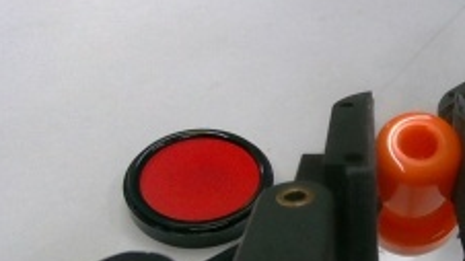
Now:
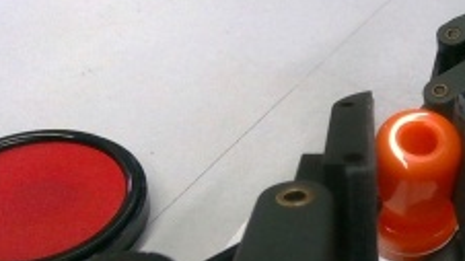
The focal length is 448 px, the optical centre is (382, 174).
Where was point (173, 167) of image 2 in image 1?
[287, 160]
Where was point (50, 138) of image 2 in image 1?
[205, 135]
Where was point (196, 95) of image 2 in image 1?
[297, 105]
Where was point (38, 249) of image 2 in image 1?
[208, 213]
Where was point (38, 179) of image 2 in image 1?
[200, 164]
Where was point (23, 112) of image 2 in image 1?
[176, 115]
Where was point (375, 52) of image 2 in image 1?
[436, 72]
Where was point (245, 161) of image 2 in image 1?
hidden
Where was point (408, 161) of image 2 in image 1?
moved
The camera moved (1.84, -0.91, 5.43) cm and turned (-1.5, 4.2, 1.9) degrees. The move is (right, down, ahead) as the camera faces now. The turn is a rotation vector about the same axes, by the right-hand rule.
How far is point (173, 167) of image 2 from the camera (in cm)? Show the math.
Same point in image 1: (287, 160)
Lens distortion: small
Without the rotation = (287, 160) rotated by (1.5, -4.2, -1.9) degrees = (251, 152)
Parallax in x = 251 - 173 = 78 px
Pixels from centre = 251 - 382 = -131 px
Depth = (focal length * move right - pixels from centre * move ahead) / parallax = (448 * 1.84 - (-131) * 5.43) / 78 = (824.32 - (-711.33)) / 78 = 1535.65 / 78 = 19.7 cm
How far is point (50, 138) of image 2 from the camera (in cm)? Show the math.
Same point in image 1: (205, 135)
Lens distortion: small
Without the rotation = (205, 135) rotated by (1.5, -4.2, -1.9) degrees = (164, 128)
Parallax in x = 164 - 50 = 114 px
Pixels from centre = 164 - 382 = -218 px
Depth = (focal length * move right - pixels from centre * move ahead) / parallax = (448 * 1.84 - (-218) * 5.43) / 114 = (824.32 - (-1183.74)) / 114 = 2008.06 / 114 = 17.6 cm
